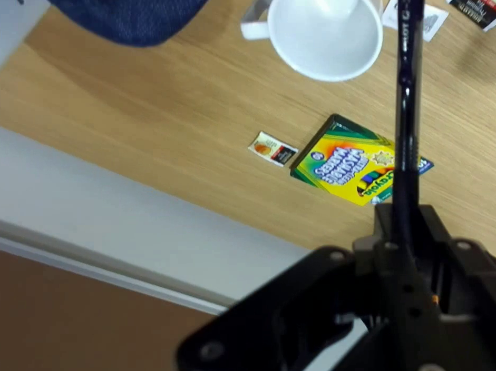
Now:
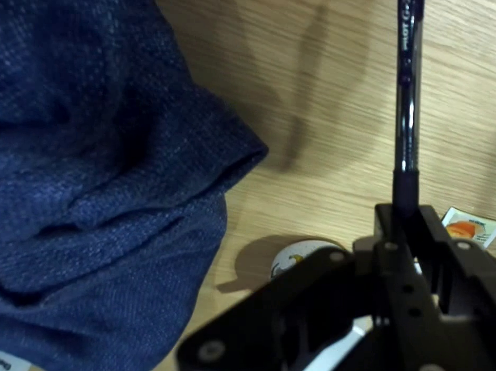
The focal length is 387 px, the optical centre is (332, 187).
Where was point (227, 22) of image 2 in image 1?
out of view
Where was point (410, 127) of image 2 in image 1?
moved
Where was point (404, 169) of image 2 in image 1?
moved
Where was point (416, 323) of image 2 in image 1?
on the gripper
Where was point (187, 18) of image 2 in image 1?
out of view
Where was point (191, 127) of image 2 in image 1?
out of view
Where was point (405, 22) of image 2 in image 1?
moved
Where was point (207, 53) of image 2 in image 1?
out of view
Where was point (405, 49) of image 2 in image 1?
moved
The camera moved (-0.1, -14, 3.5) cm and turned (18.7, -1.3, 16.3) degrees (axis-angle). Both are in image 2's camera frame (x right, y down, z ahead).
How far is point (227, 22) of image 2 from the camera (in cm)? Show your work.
Match in image 1: out of view, so can't triangulate
Depth by eye ≈ 23.7 cm
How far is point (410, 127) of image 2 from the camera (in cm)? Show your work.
Match in image 1: it moved, so can't triangulate
Depth by eye ≈ 15.6 cm
